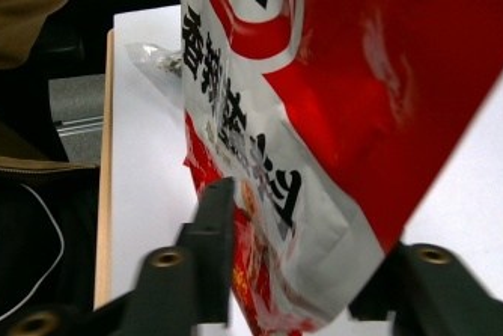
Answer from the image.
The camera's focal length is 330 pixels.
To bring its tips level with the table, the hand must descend four inches.
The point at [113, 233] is zero inches above the table.
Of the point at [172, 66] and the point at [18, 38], the point at [18, 38] is higher.
